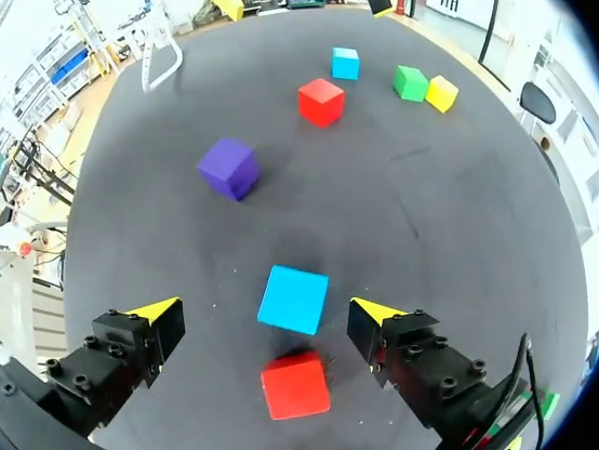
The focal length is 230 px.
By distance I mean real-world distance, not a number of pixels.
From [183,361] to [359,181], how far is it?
184 millimetres

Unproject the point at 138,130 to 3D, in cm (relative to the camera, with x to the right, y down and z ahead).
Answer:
(-19.3, -11.7, 21.1)

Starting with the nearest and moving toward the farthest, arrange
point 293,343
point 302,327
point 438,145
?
1. point 302,327
2. point 293,343
3. point 438,145

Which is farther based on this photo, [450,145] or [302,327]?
[450,145]

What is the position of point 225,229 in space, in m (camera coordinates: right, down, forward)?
(-0.053, 0.004, 0.158)

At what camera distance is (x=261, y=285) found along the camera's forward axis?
14.2 centimetres

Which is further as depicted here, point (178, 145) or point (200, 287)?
point (178, 145)

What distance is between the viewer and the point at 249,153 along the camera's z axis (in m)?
0.147

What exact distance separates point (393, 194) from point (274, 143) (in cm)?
10.7

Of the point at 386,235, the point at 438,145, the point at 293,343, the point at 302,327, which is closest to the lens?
the point at 302,327

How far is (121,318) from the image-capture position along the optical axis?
58mm

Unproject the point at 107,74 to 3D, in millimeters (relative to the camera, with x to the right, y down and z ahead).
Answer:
(-2958, -2440, 2031)

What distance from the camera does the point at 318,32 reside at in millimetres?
293

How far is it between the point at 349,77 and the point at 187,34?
3.543m

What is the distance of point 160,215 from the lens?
0.537 ft

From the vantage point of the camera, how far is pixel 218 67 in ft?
0.832

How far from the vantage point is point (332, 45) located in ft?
0.880

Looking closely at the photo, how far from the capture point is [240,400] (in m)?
0.111

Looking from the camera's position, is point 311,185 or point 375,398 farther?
point 311,185

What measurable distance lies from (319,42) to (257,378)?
41.6 centimetres

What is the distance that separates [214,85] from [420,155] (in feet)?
0.808

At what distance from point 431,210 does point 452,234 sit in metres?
0.026

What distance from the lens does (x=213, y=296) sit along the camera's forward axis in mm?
139
